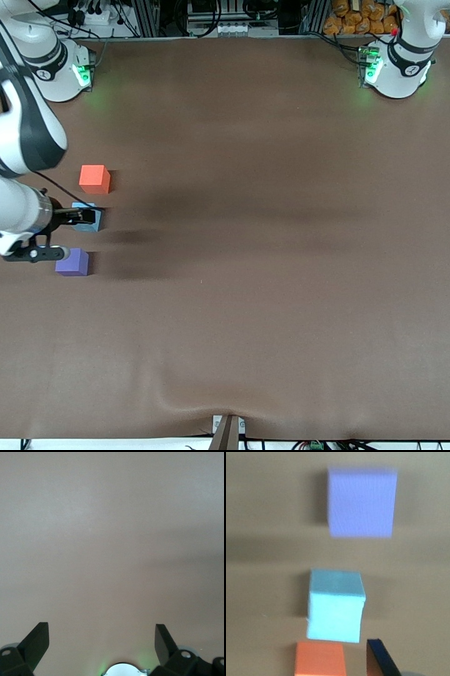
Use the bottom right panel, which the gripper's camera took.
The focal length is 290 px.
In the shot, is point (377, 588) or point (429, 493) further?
point (377, 588)

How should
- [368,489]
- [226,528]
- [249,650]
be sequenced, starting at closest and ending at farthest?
[368,489] → [226,528] → [249,650]

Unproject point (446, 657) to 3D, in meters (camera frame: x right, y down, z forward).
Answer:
(0.152, 0.132, 0.435)

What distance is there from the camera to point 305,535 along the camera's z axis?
344 millimetres

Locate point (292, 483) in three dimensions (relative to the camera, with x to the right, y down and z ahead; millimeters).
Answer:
(-52, -92, 316)

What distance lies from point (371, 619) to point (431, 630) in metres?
0.084

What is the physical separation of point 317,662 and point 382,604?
0.116 metres

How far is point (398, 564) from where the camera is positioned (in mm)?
368

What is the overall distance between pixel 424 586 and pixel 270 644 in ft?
0.740

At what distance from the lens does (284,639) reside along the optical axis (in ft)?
1.335

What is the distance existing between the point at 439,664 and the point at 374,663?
1.117 ft

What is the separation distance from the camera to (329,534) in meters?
0.346

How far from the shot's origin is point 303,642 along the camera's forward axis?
1.349 ft

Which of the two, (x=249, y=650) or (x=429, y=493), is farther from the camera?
(x=249, y=650)

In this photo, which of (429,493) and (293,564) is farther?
(293,564)

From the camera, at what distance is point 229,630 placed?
39.6 cm

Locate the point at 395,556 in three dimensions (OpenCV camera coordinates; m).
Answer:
(0.071, -0.010, 0.364)

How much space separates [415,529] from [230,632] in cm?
28.6

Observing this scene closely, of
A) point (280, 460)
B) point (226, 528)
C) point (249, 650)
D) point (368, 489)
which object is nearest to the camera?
point (368, 489)

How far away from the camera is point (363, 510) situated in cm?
27.7

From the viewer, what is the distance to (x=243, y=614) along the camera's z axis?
38.6 cm

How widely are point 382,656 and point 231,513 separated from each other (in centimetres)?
26.2

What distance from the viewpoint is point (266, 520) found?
13.09 inches
